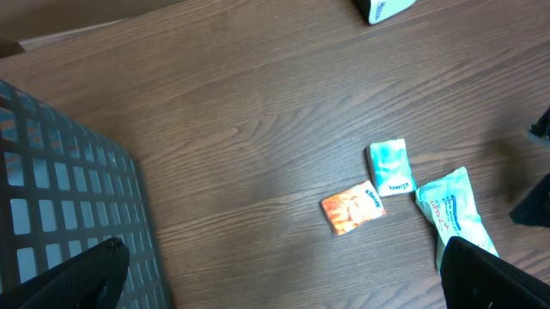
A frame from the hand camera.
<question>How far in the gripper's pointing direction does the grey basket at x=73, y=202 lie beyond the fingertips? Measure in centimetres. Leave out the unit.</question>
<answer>13.6</answer>
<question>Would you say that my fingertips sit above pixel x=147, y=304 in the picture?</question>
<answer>yes</answer>
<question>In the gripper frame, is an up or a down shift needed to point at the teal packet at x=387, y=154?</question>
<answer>down</answer>
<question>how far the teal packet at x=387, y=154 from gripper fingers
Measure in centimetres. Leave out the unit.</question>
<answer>32.9</answer>
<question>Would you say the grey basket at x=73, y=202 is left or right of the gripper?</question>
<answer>left</answer>
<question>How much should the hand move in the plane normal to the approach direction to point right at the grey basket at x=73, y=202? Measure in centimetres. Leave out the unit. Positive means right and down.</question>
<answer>-18.4, 7.8</answer>
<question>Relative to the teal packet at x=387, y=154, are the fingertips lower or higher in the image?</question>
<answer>lower</answer>
